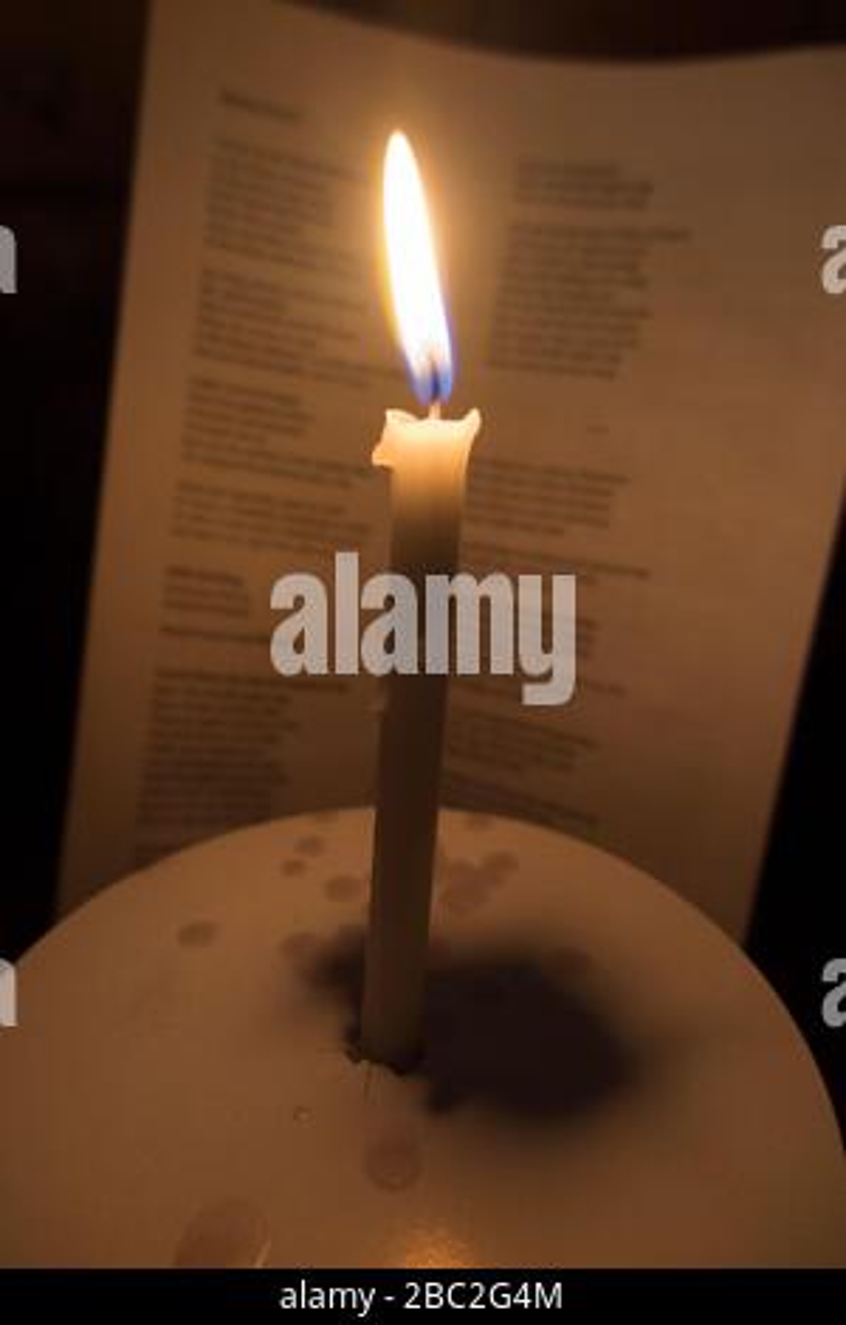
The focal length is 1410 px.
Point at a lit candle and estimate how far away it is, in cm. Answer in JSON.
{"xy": [413, 692], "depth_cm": 21.4}
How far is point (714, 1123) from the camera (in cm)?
22.0
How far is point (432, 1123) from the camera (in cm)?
21.8
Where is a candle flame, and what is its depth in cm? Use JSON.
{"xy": [415, 274], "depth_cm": 21.9}
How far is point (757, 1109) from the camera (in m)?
0.22
